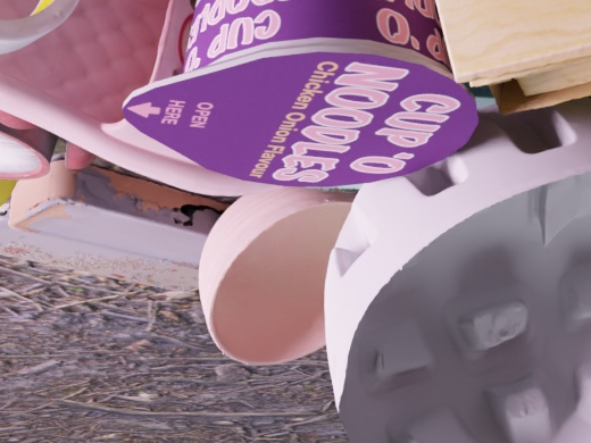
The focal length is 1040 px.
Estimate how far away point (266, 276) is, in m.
0.73
